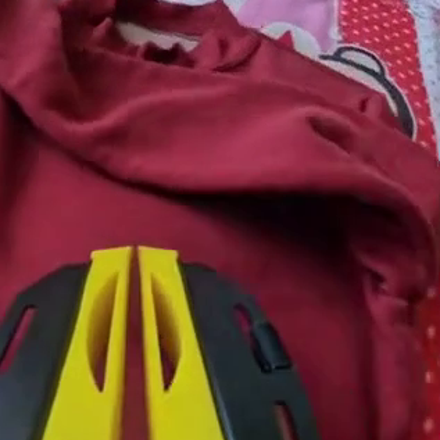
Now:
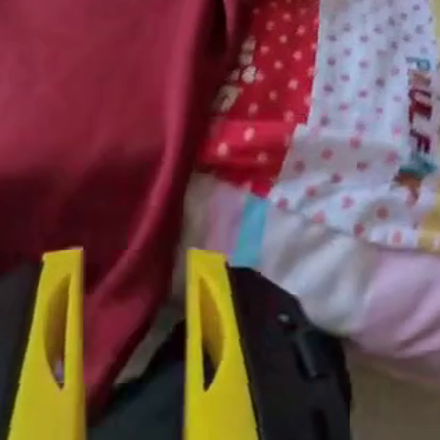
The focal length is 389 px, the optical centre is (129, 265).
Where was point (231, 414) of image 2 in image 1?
moved
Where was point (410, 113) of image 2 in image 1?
out of view
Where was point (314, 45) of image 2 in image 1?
out of view
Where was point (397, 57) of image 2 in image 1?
out of view
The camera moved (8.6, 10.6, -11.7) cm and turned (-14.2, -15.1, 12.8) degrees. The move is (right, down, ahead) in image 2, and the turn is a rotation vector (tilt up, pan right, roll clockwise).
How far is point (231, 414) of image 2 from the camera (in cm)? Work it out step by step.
Match in image 1: it moved, so can't triangulate
Estimated depth ≈ 7.1 cm
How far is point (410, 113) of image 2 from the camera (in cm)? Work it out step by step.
Match in image 1: out of view, so can't triangulate
Estimated depth ≈ 20.9 cm
